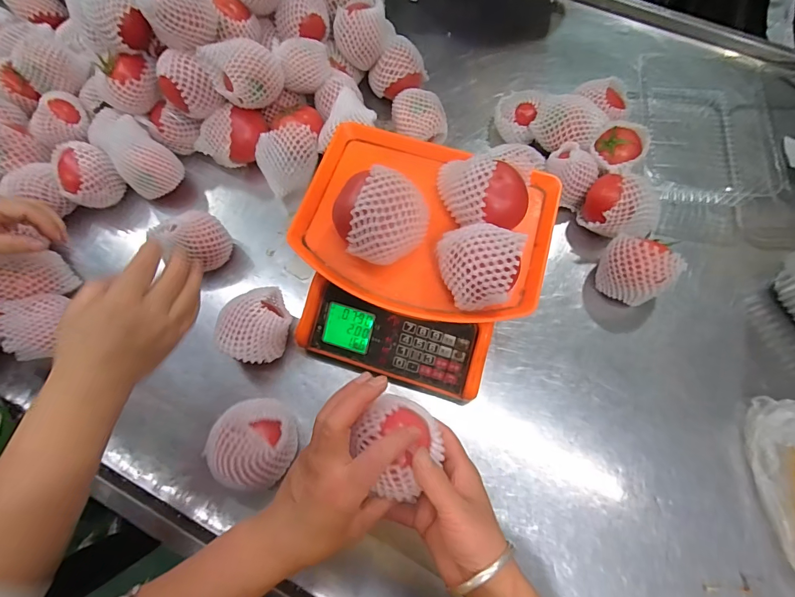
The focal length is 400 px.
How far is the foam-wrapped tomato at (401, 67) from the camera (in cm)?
66.5
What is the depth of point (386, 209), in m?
0.390
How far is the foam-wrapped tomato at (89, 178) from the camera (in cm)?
59.3
